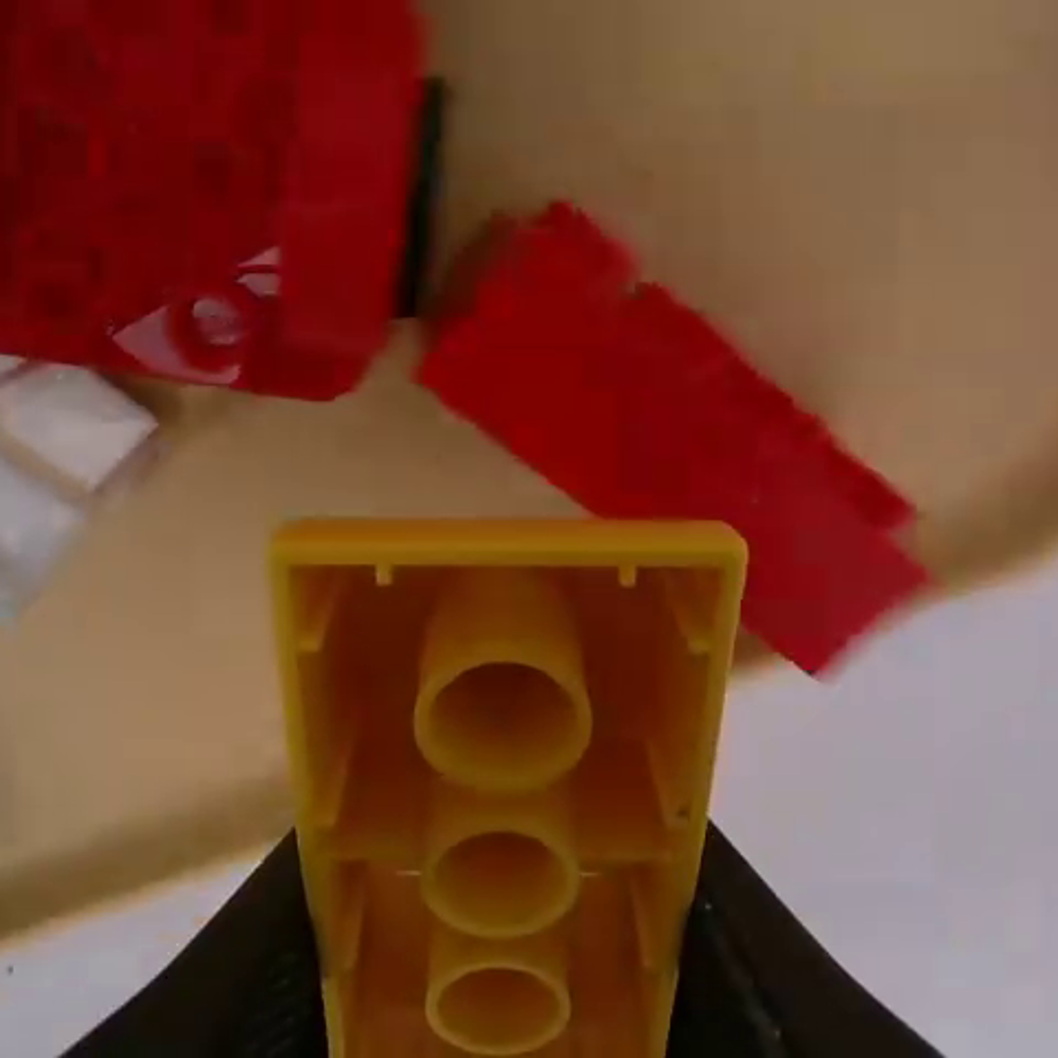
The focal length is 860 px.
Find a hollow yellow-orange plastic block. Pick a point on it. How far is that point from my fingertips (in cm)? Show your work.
Where the fingertips would meet: at (499, 849), depth ≈ 9.5 cm
Hollow yellow-orange plastic block: at (503, 684), depth ≈ 7.8 cm
Ahead = object depth − fingertip depth = 7.8 − 9.5 = -1.7 cm
Right of the fingertips ≈ 0.0 cm
Down from the fingertips ≈ -2.1 cm
Total distance = √(ahead² + right² + down²) = √((-1.7)² + 0.0² + (-2.1)²) = 2.7 cm
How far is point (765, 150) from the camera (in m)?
0.108
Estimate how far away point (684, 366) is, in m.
0.088
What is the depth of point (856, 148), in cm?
10.9
